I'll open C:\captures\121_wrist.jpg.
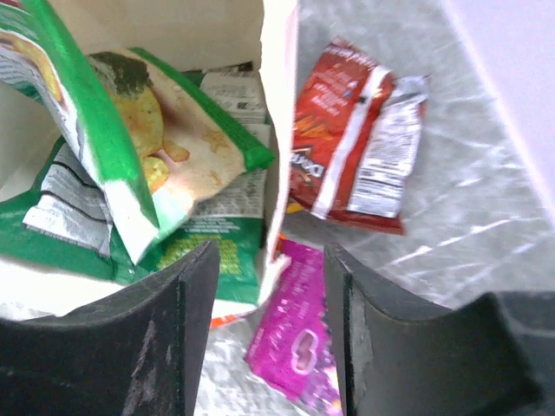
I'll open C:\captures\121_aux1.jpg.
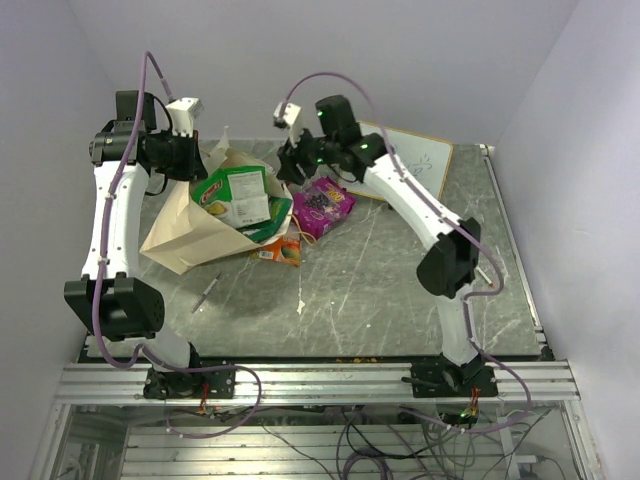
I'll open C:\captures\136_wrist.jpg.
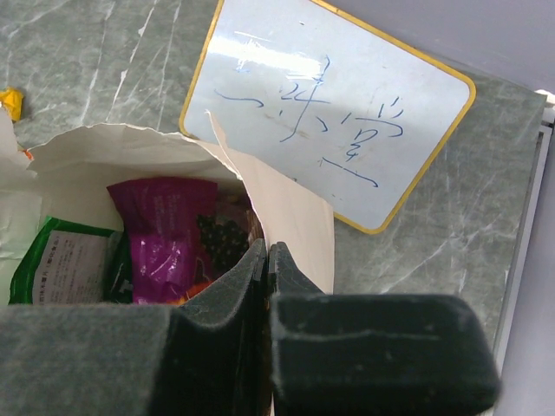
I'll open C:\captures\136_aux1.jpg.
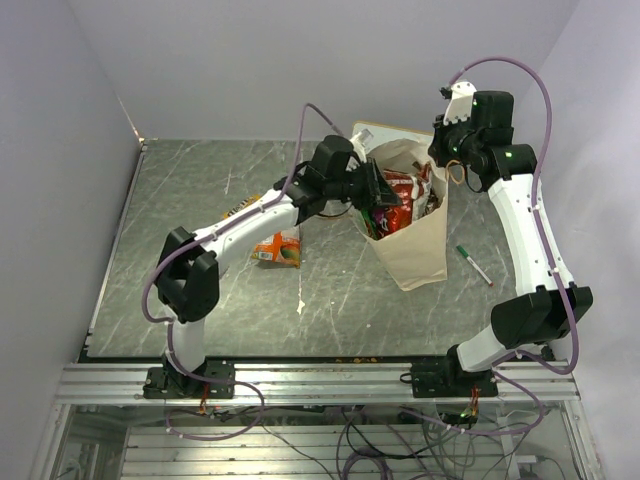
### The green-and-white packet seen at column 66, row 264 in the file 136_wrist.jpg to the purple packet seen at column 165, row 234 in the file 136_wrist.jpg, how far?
Best guess: 76 millimeters.

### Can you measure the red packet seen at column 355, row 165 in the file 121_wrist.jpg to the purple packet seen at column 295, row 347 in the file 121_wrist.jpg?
roughly 192 millimeters

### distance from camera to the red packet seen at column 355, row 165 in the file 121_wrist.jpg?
Roughly 360 millimeters.

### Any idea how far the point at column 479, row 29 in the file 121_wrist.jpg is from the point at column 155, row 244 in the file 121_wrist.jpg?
Roughly 477 millimeters in a straight line.

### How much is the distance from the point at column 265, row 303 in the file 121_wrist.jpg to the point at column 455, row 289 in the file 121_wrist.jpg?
Somewhere around 220 millimeters.

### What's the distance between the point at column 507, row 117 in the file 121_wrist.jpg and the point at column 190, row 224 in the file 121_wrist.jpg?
Just about 423 millimeters.

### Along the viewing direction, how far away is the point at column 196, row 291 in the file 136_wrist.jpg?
Somewhere near 293 millimeters.

